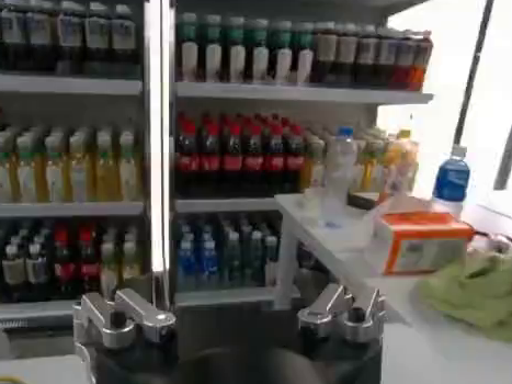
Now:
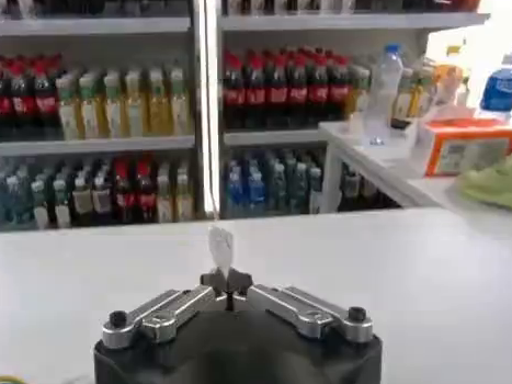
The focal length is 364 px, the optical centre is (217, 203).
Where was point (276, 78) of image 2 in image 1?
[232, 145]
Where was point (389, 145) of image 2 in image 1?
[346, 228]
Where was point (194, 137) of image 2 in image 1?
[143, 204]
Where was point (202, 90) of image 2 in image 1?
[152, 155]
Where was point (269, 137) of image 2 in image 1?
[222, 205]
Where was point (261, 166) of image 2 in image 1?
[215, 233]
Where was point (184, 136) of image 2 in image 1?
[132, 202]
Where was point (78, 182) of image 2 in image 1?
[10, 250]
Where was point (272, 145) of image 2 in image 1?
[226, 212]
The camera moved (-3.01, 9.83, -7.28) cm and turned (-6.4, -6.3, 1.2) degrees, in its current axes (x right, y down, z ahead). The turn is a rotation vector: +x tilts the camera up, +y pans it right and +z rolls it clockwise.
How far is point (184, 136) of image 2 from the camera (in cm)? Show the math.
In image 1: (132, 202)
Lens distortion: small
With the camera's turn undone = (132, 202) rotated by (6.4, 6.3, -1.2) degrees = (173, 163)
Shift in y = 163 − 136 = 27 px
Pixels from centre = 163 − 203 = -40 px
Depth = (focal length × move down − pixels from centre × move ahead) ÷ shift = (364 × 9.83 − (-40) × (-7.28)) ÷ 27 = (3578.12 − 291.2) ÷ 27 = 3286.92 ÷ 27 = 121.7 cm
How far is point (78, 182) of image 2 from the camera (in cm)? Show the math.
In image 1: (10, 250)
Lens distortion: small
With the camera's turn undone = (10, 250) rotated by (6.4, 6.3, -1.2) degrees = (62, 211)
Shift in y = 211 − 182 = 29 px
Pixels from centre = 211 − 203 = 8 px
Depth = (focal length × move down − pixels from centre × move ahead) ÷ shift = (364 × 9.83 − 8 × (-7.28)) ÷ 29 = (3578.12 − (-58.24)) ÷ 29 = 3636.36 ÷ 29 = 125.4 cm
